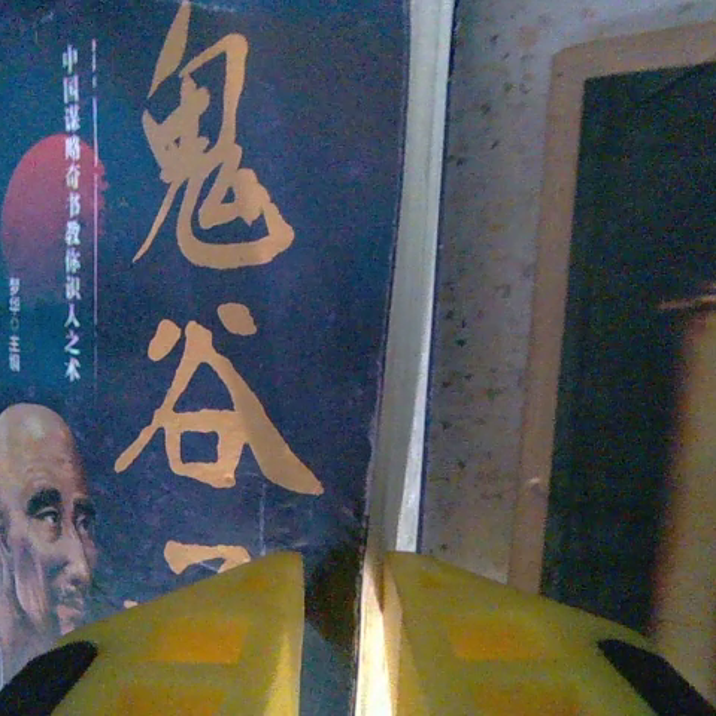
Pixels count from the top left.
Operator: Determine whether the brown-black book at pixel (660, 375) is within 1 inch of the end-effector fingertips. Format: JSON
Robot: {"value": false}
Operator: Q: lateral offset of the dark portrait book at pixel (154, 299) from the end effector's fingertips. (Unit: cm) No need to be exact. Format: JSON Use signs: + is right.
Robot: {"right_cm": -3}
